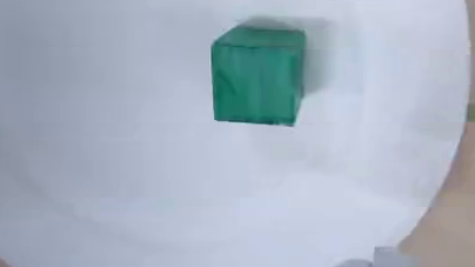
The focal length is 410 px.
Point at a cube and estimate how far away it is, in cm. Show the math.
Location: (258, 75)
Edges: (212, 72), (303, 77)
Apparent span = √((303 - 212)² + (77 - 72)²) = 91 px
Real span ≈ 2.1 cm
Depth = focal length · real span / apparent span = 410 · 2.1 / 91 = 9.5 cm
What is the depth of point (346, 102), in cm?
11.7
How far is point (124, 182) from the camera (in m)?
0.14
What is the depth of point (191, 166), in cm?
13.3
